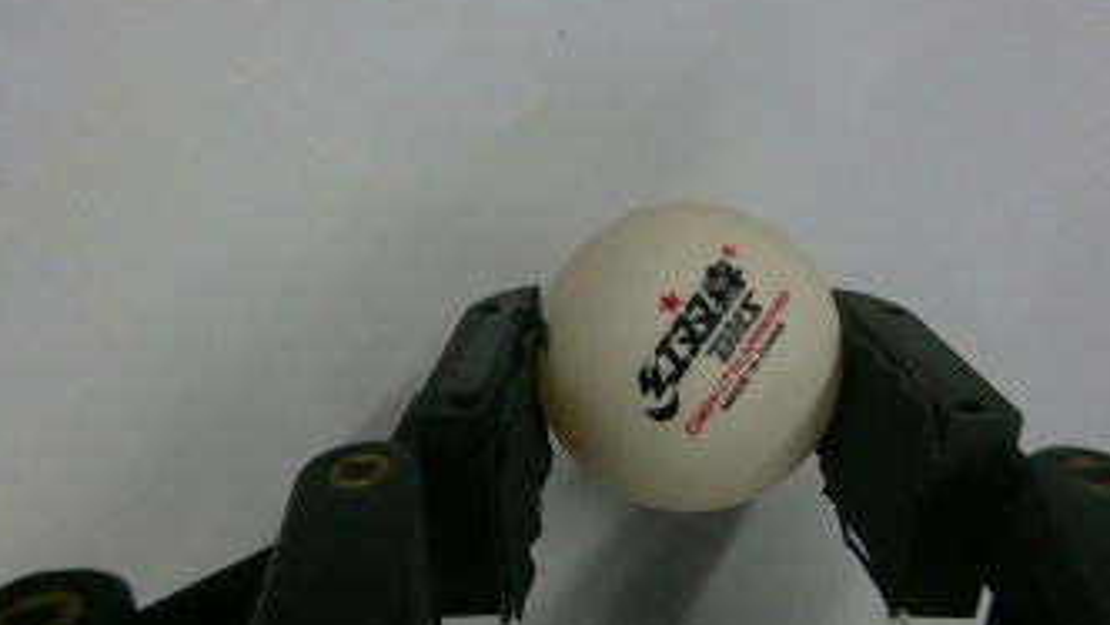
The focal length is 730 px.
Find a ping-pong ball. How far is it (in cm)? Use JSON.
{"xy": [690, 359], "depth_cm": 6.9}
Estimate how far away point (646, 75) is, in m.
0.155
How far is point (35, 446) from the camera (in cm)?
12.2
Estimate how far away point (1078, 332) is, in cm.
13.4
